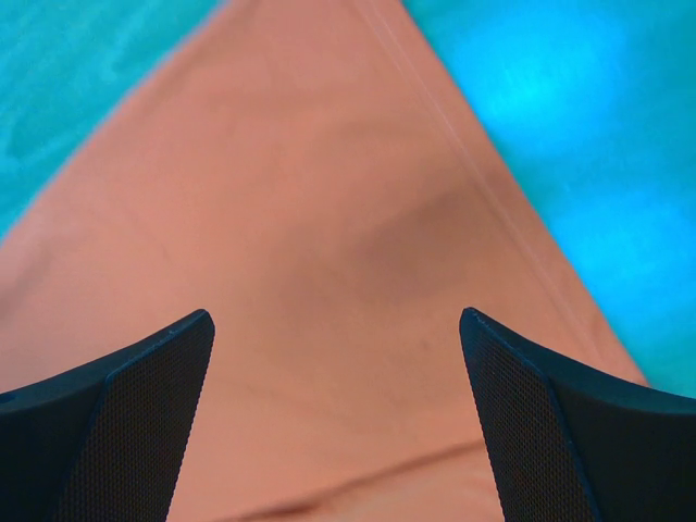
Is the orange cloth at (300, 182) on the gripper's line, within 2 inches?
Yes
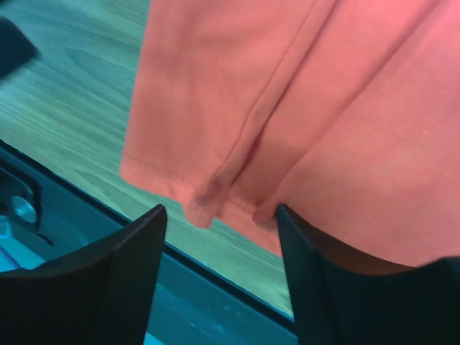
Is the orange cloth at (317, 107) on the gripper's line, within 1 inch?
No
